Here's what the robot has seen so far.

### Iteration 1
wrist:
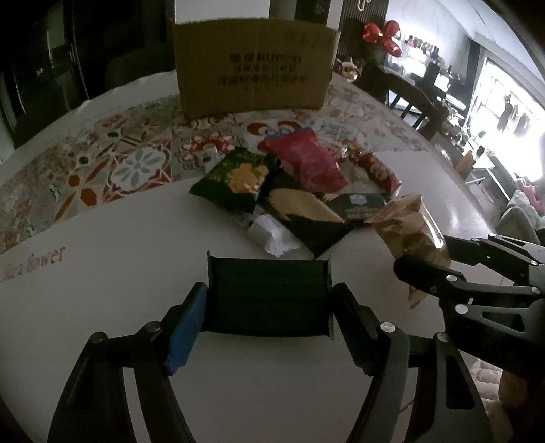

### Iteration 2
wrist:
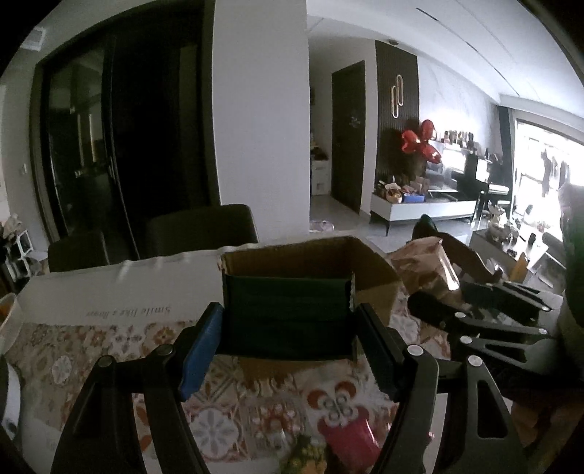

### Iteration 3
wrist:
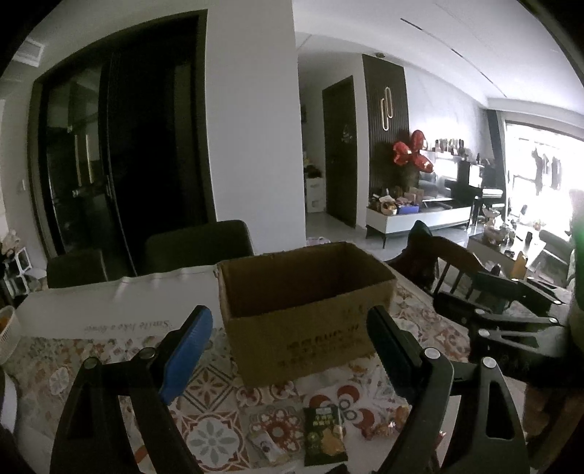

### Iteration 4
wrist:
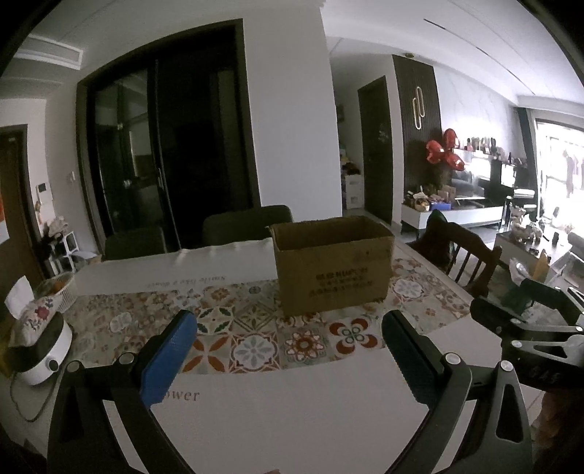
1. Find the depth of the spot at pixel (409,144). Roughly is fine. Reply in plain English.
The spot at pixel (409,144) sits 2.19 m from the camera.
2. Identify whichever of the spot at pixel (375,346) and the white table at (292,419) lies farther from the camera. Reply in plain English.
Checking the spot at pixel (375,346) against the white table at (292,419), the farther from the camera turns out to be the spot at pixel (375,346).
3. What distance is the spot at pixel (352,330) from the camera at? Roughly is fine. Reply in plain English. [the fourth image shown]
Measured from the camera, the spot at pixel (352,330) is 0.39 m away.
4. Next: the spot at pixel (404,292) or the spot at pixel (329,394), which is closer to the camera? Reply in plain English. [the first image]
For the spot at pixel (404,292) versus the spot at pixel (329,394), closer to the camera is the spot at pixel (329,394).
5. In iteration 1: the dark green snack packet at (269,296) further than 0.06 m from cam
Yes.
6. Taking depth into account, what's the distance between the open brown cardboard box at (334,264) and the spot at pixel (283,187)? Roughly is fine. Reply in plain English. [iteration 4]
The open brown cardboard box at (334,264) and the spot at pixel (283,187) are 1.22 m apart.
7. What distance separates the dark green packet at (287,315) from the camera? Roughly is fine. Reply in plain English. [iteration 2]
The photo places the dark green packet at (287,315) at a depth of 0.12 m.
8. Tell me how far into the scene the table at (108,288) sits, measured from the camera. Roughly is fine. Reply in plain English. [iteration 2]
From the lens, the table at (108,288) is about 0.48 m away.
